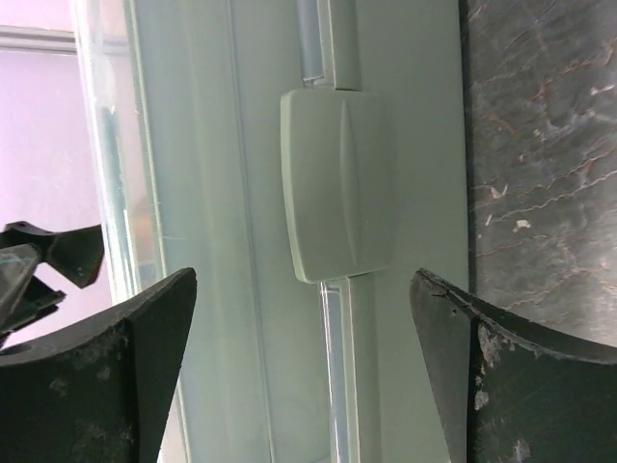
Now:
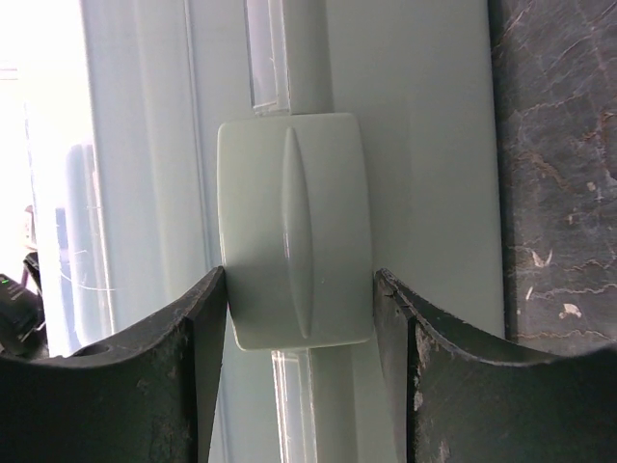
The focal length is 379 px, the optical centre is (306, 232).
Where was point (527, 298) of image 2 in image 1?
[487, 224]
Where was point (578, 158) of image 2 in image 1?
[527, 113]
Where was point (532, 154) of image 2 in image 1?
[490, 114]
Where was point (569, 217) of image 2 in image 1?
[520, 157]
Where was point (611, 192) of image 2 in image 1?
[551, 134]
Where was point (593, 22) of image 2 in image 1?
[537, 17]
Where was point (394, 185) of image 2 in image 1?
[404, 131]
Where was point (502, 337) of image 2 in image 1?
[468, 257]
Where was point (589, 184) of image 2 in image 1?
[535, 131]
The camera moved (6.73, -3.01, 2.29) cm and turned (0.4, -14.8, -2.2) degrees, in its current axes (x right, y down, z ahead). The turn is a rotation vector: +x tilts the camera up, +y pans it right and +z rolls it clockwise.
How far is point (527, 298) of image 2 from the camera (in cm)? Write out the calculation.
Same point in image 1: (487, 224)
Lens distortion: small
Corrected for the turn = (487, 224) rotated by (-0.4, 14.8, 2.2) degrees = (628, 236)
Parallax in x = 628 − 527 = 101 px
Pixels from centre = 628 − 306 = 322 px
Depth = (focal length × move right − pixels from centre × move ahead) / parallax = (379 × 6.73 − 322 × 2.29) / 101 = (2550.67 − 737.38) / 101 = 1813.29 / 101 = 18.0 cm
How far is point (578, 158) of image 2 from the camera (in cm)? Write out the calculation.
Same point in image 1: (527, 113)
Lens distortion: small
Corrected for the turn = (527, 113) rotated by (-0.4, 14.8, 2.2) degrees = (691, 102)
Parallax in x = 691 − 578 = 113 px
Pixels from centre = 691 − 306 = 385 px
Depth = (focal length × move right − pixels from centre × move ahead) / parallax = (379 × 6.73 − 385 × 2.29) / 113 = (2550.67 − 881.65) / 113 = 1669.02 / 113 = 14.8 cm
